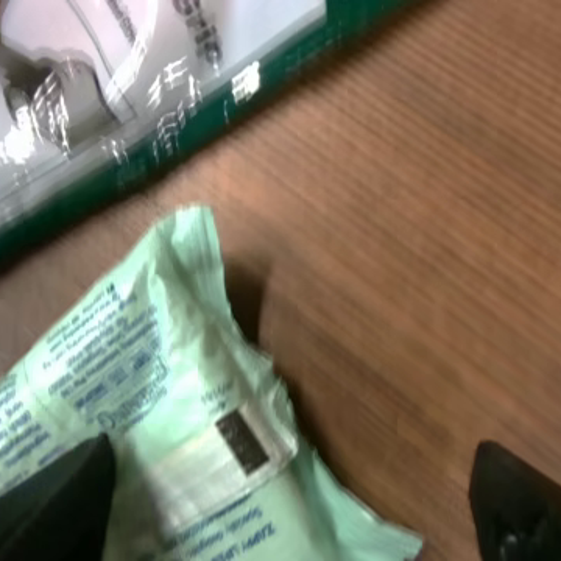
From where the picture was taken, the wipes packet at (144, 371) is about 0.09 metres away.
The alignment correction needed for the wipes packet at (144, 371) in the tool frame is 0.03 metres to the left and 0.02 metres up.
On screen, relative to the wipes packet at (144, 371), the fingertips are lower.
